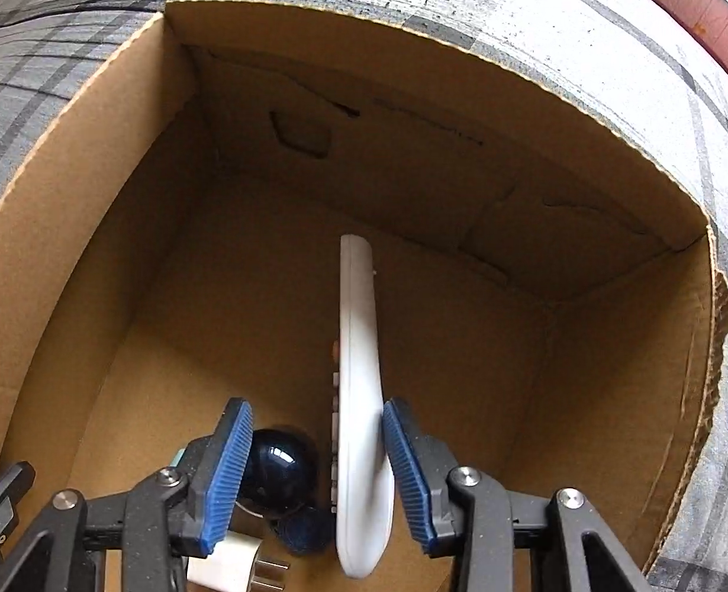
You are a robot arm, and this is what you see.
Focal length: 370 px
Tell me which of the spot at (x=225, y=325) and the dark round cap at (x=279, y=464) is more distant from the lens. the spot at (x=225, y=325)
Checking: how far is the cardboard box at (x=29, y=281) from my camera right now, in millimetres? about 82 mm
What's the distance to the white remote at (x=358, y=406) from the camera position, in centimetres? about 10.8 cm
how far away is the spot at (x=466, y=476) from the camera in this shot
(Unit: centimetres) about 7.8 cm
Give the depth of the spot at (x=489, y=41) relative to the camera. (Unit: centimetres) about 23.7 cm
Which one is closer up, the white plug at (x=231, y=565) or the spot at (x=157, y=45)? the spot at (x=157, y=45)
